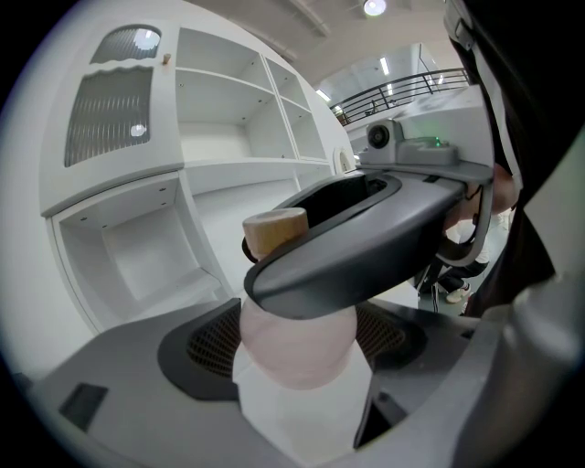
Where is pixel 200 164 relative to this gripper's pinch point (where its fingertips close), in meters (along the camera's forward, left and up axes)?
(0.143, 0.216, 0.202)

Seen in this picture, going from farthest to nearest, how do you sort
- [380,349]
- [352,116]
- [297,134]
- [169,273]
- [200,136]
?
1. [352,116]
2. [297,134]
3. [200,136]
4. [169,273]
5. [380,349]

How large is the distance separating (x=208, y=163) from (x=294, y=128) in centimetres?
71.2

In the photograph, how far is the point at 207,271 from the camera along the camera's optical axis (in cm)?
34.5

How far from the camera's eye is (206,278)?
30.6 cm

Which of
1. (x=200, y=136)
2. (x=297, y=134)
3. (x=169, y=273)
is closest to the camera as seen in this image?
(x=169, y=273)

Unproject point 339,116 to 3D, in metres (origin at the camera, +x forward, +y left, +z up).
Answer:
(3.803, -1.520, 3.973)

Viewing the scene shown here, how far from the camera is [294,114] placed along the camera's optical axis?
0.635 metres

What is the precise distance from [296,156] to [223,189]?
1.118 ft

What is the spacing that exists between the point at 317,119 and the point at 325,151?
3.773 ft

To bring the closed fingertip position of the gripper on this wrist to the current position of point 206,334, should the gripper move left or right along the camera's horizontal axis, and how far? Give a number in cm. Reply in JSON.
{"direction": "left", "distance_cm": 4.0}

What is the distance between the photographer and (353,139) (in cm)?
355.6

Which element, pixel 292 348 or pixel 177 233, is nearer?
pixel 292 348

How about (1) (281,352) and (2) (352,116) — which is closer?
(1) (281,352)

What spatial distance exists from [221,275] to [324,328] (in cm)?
29.1

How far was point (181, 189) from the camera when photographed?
0.763 ft

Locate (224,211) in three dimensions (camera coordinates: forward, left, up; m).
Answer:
(0.552, 0.303, 0.089)

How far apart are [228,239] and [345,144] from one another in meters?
2.616

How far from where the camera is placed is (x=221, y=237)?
0.538 meters

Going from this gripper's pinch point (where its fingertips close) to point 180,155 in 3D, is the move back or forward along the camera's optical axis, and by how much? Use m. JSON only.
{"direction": "forward", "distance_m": 0.097}

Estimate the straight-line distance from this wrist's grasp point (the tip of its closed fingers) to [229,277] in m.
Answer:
0.543

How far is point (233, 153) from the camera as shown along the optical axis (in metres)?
0.571

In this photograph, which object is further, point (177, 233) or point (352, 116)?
point (352, 116)

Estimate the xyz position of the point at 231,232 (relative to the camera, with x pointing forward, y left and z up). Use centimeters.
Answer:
(57.4, 27.8, -0.2)

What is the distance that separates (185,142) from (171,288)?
21.06 inches

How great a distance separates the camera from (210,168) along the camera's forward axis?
11.43 inches

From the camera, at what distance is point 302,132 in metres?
0.733
